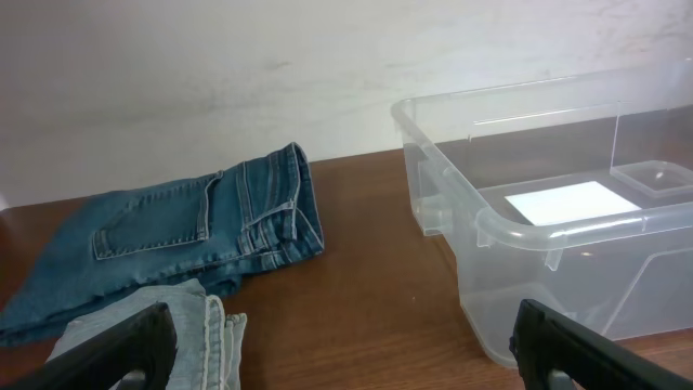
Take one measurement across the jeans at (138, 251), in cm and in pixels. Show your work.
Physical span ≈ 33.9 cm
Endpoints: (25, 282), (314, 204)
Span in the image = √((314 − 25)² + (282 − 204)²) = 299 px
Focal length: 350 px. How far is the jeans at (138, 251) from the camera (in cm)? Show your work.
Distance from the camera = focal length × physical span ÷ span in the image = 350 × 33.9 ÷ 299 = 39.7 cm
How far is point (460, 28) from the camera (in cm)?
57.6
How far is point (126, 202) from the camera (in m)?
0.50
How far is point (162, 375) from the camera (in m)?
0.09
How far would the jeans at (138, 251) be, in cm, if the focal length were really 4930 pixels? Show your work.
Distance from the camera = focal length × physical span ÷ span in the image = 4930 × 33.9 ÷ 299 = 559.0 cm
